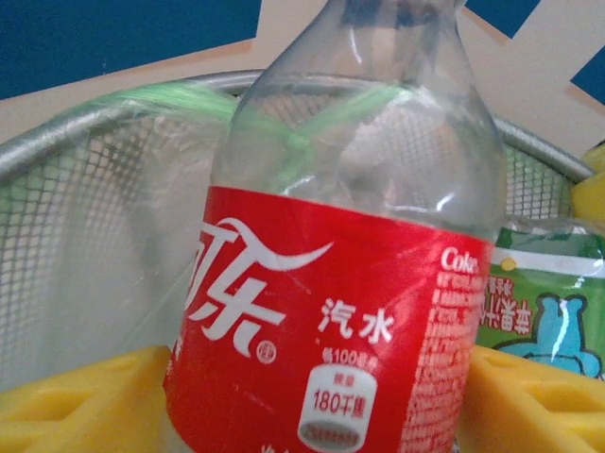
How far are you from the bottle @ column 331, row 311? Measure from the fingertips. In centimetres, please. Right now, the bottle @ column 331, row 311 is 3.7 cm from the gripper tips.
